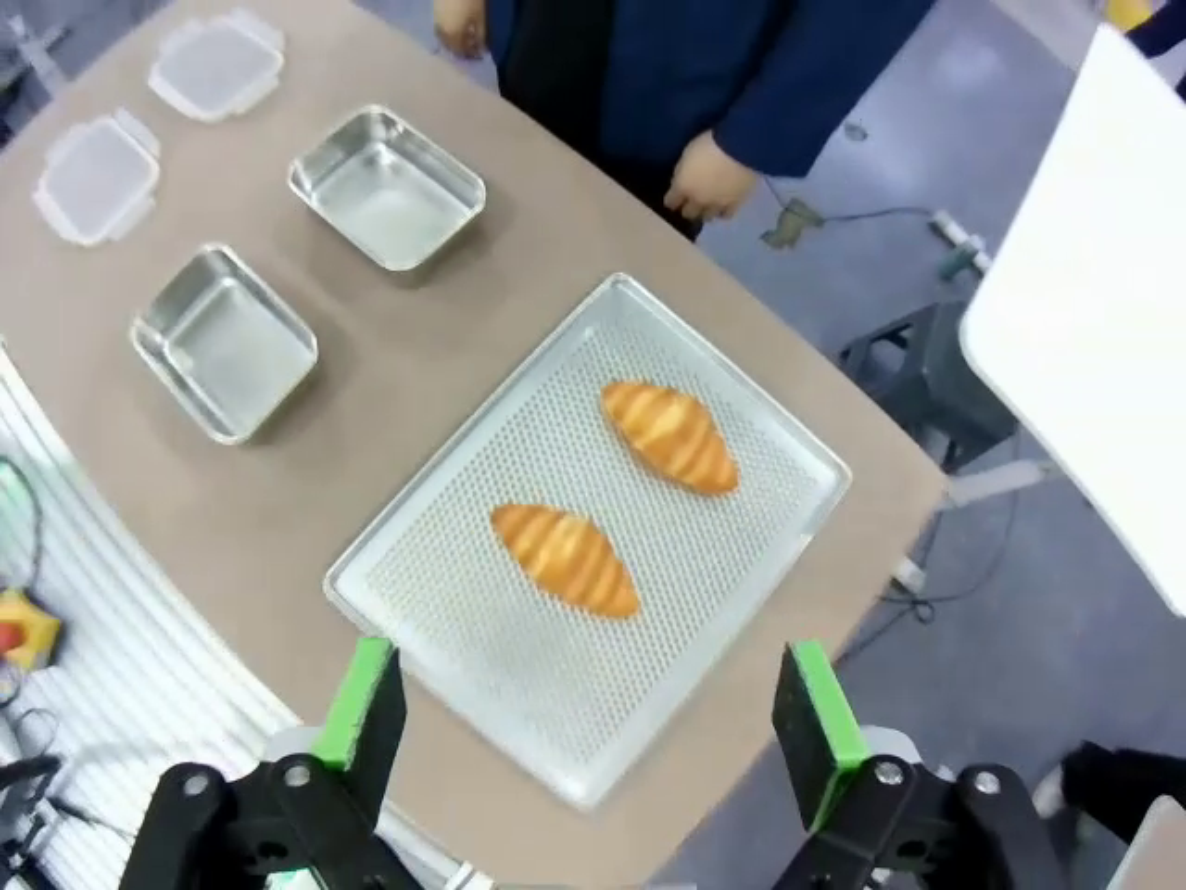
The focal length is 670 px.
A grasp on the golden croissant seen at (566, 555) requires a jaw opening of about 6.6 centimeters.
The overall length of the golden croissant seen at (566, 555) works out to 13.2 centimeters.
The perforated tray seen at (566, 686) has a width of 40.8 centimeters.
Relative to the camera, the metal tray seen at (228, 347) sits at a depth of 58.1 centimeters.
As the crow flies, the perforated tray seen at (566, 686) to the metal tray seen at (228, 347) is 45.2 centimeters.
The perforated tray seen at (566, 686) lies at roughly 56.2 centimeters from the camera.
